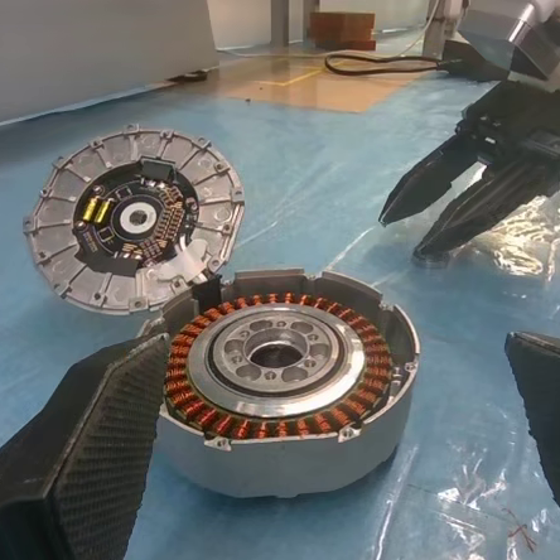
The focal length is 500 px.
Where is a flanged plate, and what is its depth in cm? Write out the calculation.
Location: (135, 220)
Endpoints: (42, 272), (228, 164)
Size in pixels = √((228 - 42)² + (272 - 164)²) = 215 px
Real size ≈ 9.1 cm
Distance = focal length × real size / size in pixels = 500 × 9.1 / 215 = 21.2 cm
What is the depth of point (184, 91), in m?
0.688
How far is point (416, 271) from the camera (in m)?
0.268
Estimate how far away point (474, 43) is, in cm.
24.5
